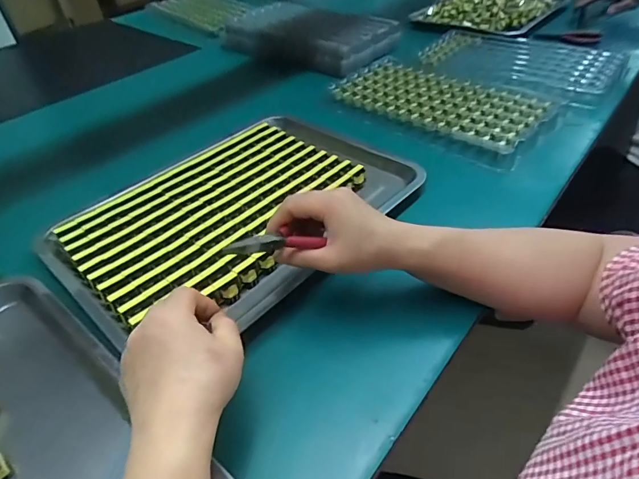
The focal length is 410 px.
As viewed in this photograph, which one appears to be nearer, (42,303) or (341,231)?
(341,231)

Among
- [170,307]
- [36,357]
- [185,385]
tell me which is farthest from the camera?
[36,357]

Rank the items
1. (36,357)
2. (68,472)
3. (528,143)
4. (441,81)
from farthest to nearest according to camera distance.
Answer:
(441,81)
(528,143)
(36,357)
(68,472)

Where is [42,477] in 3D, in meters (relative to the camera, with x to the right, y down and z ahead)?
(-0.195, 0.168, 0.292)

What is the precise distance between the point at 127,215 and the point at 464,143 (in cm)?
44.4

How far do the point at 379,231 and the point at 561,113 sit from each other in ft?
1.497

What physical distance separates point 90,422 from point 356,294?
24.2 centimetres

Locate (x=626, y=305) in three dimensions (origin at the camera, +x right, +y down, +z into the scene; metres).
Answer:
(0.222, 0.048, 0.299)

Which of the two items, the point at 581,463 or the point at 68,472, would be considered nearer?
the point at 581,463

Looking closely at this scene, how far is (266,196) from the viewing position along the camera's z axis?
49.1 cm

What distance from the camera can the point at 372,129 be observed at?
64.8 centimetres

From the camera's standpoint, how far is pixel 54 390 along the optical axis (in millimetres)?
335

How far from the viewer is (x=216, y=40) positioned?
0.956 metres

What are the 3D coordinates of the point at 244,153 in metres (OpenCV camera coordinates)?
(-0.103, -0.117, 0.565)

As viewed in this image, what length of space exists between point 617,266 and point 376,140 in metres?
0.388

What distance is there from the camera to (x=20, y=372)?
35.3 cm

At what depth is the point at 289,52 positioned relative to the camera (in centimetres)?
87.3

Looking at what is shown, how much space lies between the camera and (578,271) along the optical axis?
1.113 feet

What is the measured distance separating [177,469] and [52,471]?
152 mm

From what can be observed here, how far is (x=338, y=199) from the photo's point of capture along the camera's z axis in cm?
33.6

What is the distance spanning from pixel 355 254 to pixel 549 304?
0.576 ft

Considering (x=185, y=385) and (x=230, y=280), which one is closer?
(x=185, y=385)

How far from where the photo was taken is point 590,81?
663mm
